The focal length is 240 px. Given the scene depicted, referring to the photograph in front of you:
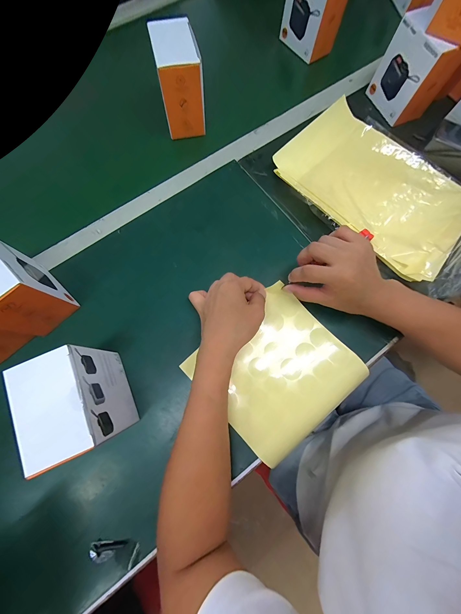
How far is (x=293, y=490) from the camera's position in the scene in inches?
17.17

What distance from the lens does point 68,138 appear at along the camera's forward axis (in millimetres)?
701

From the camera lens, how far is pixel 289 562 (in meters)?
0.86

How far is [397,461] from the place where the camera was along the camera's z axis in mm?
256

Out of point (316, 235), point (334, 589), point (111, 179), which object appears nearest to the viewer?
point (334, 589)

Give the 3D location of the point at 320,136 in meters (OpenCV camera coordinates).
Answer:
(0.153, -0.290, 0.409)

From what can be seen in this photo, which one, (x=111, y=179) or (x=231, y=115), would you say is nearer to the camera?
(x=231, y=115)

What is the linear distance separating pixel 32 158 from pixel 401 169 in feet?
3.01

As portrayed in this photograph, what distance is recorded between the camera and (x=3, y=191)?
26.47 inches

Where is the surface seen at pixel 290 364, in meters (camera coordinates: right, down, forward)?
(0.085, 0.081, 0.341)

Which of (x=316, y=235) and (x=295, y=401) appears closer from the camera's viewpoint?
(x=295, y=401)

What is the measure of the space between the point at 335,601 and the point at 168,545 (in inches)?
5.65

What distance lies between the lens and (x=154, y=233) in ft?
1.28

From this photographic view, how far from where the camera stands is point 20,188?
2.279 ft

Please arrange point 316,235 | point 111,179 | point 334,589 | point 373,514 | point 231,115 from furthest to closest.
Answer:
1. point 111,179
2. point 231,115
3. point 316,235
4. point 373,514
5. point 334,589

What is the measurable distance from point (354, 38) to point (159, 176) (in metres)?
0.81

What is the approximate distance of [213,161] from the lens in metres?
0.41

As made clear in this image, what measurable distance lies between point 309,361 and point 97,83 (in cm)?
87.7

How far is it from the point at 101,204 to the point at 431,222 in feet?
2.94

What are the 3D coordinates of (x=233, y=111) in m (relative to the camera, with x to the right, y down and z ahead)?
(0.009, -0.521, 0.642)

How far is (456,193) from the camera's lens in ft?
1.32

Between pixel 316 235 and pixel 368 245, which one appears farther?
pixel 316 235

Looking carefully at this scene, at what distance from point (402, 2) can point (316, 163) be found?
0.52 metres
